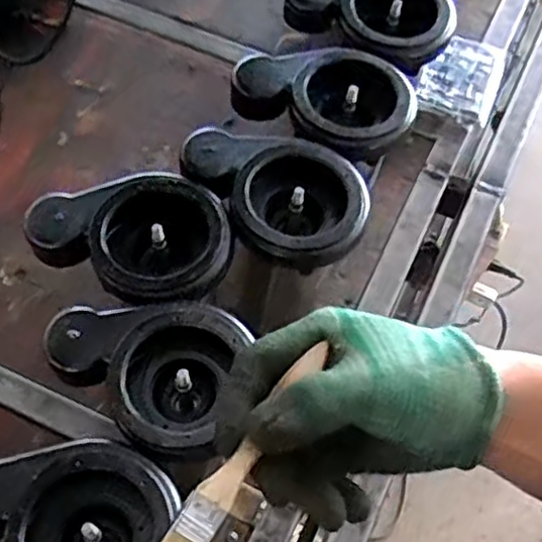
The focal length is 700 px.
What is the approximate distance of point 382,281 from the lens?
80.2 cm

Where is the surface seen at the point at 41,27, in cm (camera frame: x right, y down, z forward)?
(-29.0, -30.5, 91.4)

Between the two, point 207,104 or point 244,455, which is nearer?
point 244,455

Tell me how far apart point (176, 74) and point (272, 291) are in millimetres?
342

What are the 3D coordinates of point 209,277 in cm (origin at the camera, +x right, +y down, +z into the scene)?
(-4.9, 0.6, 56.0)

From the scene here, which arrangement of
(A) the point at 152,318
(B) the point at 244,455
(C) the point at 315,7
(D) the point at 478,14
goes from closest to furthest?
(B) the point at 244,455 → (A) the point at 152,318 → (C) the point at 315,7 → (D) the point at 478,14

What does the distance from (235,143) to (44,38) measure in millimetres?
432

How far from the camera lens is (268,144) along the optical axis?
24.80 inches

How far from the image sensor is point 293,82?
673 mm

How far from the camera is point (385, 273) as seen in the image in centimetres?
80.3

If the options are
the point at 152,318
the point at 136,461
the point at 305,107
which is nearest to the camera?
the point at 136,461

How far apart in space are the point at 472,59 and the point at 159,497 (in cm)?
69.4

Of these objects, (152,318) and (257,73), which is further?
(257,73)

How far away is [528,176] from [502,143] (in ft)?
2.75

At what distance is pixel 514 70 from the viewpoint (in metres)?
1.93

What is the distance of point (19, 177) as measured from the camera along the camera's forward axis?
820 millimetres

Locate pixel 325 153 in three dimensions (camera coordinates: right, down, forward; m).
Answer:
(0.047, -0.100, 0.623)

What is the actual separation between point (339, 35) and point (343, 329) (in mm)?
471

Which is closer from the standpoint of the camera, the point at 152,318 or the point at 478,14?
the point at 152,318

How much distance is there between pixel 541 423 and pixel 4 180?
661 mm

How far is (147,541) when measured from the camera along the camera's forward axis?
1.542 feet

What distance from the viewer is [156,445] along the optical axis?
0.49 metres

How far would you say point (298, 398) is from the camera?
312mm
